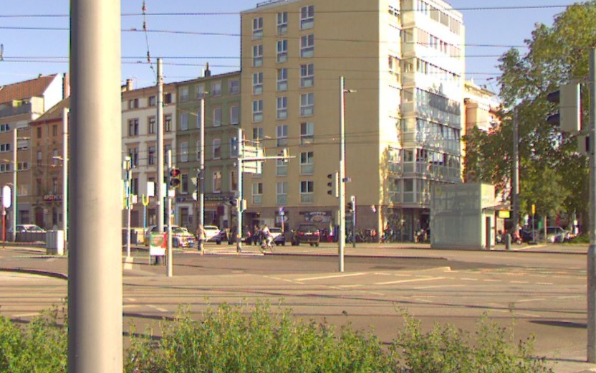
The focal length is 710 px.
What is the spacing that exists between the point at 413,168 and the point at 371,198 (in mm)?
5981

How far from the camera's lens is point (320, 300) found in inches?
536

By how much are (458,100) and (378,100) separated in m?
19.3

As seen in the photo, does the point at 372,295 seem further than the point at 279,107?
No

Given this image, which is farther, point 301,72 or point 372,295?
point 301,72

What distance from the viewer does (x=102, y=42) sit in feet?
11.4

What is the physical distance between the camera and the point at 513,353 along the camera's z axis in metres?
8.77

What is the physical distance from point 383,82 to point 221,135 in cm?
1806

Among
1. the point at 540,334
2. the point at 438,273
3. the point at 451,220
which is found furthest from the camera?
the point at 451,220

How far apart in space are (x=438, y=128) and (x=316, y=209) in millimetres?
15474

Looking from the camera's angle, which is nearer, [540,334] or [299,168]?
[540,334]

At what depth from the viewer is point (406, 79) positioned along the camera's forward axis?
68.5m

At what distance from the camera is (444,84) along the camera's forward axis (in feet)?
246

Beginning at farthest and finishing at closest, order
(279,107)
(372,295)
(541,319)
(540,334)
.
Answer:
(279,107) > (372,295) > (541,319) > (540,334)

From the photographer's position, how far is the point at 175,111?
257 feet

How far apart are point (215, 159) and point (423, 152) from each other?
21021 millimetres

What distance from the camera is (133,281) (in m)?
17.1

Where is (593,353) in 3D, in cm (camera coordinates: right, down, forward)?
(334, 184, 860)

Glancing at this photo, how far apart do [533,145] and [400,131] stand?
37.4 feet

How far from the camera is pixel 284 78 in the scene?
231ft

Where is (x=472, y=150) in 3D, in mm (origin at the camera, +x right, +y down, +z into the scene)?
(15152, -3031, 65639)

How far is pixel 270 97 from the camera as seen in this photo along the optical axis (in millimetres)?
71145

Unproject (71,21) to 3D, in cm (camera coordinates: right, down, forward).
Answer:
(-113, -79, 342)
